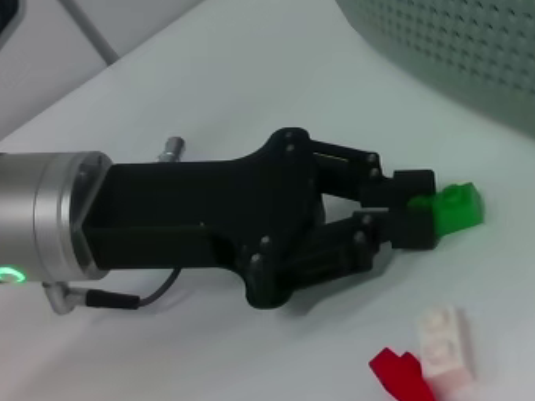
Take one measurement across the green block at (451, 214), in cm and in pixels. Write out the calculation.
True span ≈ 1.9 cm
Edge pixels: (442, 190), (459, 232)
Apparent span = √((459 - 442)² + (232 - 190)²) = 45 px
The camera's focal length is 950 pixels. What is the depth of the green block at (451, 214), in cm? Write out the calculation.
Depth = focal length · true span / apparent span = 950 · 1.9 / 45 = 40.1 cm
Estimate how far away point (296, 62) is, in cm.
61.9
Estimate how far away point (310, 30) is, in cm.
65.0
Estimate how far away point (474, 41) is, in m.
0.395
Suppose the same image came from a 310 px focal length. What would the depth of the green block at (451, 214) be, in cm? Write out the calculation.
Depth = focal length · true span / apparent span = 310 · 1.9 / 45 = 13.1 cm
